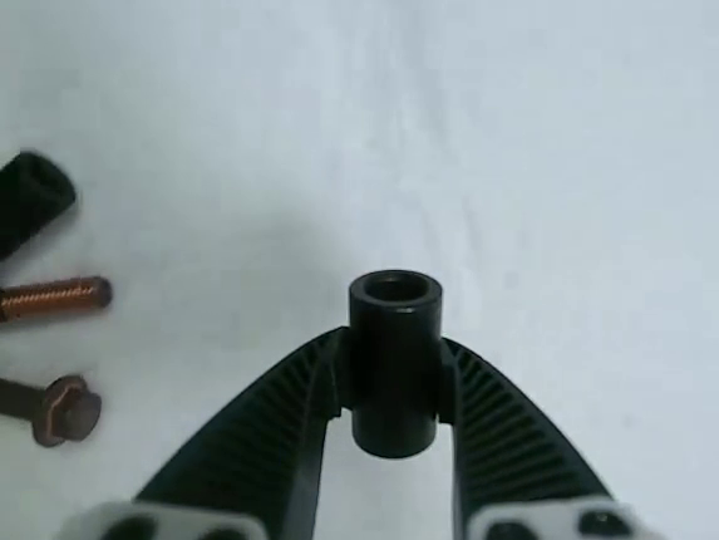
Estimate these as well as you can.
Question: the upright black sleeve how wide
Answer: That'd be about 0.9 inches.

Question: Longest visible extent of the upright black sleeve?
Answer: It's about 1.7 inches long.

